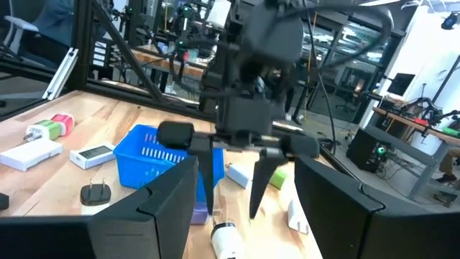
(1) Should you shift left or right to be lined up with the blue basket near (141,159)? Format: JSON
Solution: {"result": "left"}
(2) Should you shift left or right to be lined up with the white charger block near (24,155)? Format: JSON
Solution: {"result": "left"}
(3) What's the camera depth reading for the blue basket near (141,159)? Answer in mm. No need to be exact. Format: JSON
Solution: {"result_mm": 313}
